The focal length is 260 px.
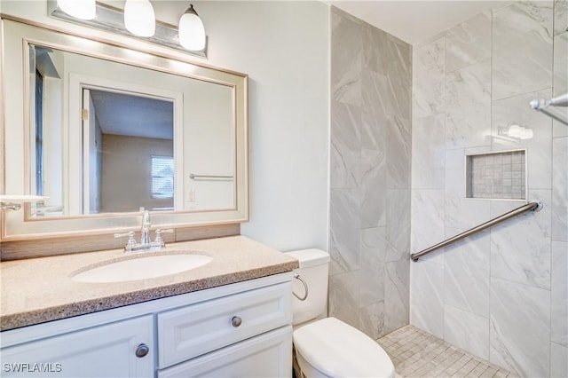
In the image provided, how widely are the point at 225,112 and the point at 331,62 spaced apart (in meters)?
0.82

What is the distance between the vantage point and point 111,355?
678 millimetres

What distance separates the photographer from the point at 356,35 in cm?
182

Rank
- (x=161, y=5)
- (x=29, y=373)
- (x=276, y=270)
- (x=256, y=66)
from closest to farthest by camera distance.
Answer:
(x=29, y=373)
(x=276, y=270)
(x=161, y=5)
(x=256, y=66)

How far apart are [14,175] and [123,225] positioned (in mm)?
398

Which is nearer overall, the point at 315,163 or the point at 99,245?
the point at 99,245

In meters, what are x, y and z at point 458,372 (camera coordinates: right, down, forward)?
(1.11, 1.16, 1.65)

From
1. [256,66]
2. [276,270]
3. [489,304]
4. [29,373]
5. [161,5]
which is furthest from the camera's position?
[489,304]

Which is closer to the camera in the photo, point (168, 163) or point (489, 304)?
point (168, 163)

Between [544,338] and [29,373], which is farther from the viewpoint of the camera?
[544,338]

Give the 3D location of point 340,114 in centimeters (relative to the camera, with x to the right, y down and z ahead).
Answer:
(38, -50, 175)

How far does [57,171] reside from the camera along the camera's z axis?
1022 millimetres

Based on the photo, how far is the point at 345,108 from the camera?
1.77 metres

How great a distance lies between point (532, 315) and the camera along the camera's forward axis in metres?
1.54

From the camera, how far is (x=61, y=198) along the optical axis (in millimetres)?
1029

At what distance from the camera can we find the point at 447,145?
76.3 inches

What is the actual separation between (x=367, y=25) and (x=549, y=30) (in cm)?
103

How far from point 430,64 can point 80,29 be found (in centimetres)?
226

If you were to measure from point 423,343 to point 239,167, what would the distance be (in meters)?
1.89

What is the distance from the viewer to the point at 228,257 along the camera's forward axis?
1012 millimetres

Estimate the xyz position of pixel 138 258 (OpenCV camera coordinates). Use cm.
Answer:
(-59, 28, 106)

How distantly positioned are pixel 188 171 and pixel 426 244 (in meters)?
1.87

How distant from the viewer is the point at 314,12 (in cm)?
165
